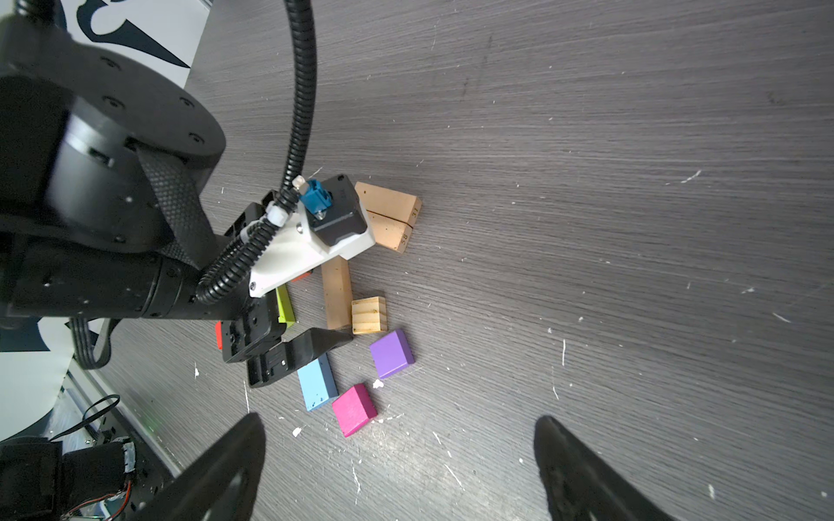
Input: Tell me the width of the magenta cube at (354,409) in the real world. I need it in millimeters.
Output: 34 millimeters.
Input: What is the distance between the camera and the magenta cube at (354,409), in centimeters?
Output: 25.1 centimeters.
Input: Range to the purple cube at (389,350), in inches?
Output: 9.7 inches.
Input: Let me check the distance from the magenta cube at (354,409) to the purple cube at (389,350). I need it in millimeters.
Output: 57 millimeters.
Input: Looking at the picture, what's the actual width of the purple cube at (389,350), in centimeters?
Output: 3.2 centimeters.
